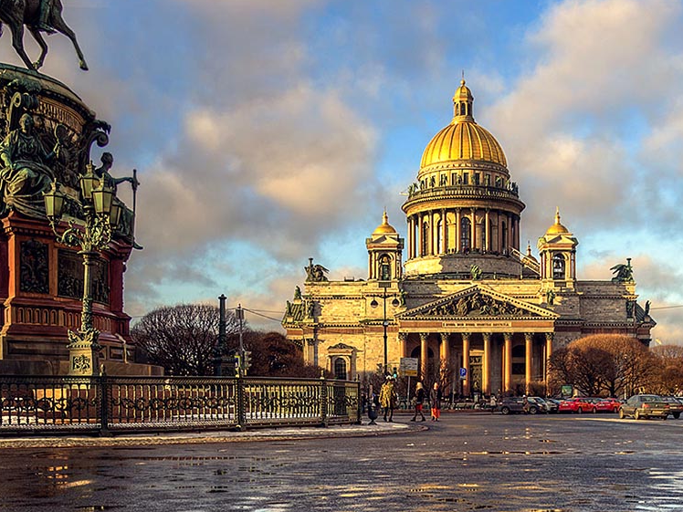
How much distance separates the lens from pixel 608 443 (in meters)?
26.8

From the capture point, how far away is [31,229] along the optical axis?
32.5 m

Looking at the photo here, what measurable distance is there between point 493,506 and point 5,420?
66.6ft

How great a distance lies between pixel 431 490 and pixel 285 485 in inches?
83.2

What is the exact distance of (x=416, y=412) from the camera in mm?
51580

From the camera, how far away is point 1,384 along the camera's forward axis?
26.5 m

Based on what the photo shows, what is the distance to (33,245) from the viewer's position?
1293 inches

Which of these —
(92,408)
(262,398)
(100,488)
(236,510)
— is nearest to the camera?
(236,510)

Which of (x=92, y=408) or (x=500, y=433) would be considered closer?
(x=92, y=408)

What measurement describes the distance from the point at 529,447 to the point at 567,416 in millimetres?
39125

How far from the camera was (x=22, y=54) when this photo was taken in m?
36.4

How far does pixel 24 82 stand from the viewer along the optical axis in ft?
113

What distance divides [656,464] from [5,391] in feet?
62.8

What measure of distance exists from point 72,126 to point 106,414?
15.0m

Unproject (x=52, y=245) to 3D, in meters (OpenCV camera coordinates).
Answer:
(-9.35, -0.33, 33.42)

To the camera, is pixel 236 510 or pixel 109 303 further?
pixel 109 303

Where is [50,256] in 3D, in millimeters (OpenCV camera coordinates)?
(-9388, -8, 33371)

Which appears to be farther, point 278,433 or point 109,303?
point 109,303

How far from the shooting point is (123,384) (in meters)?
27.3

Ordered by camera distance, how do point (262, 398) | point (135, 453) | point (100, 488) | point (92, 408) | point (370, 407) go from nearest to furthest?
point (100, 488) → point (135, 453) → point (92, 408) → point (262, 398) → point (370, 407)

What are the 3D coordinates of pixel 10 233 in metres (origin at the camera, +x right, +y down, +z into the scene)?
(-10.30, -0.72, 32.19)

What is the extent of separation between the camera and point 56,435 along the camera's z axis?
83.3 ft

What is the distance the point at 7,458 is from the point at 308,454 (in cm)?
592
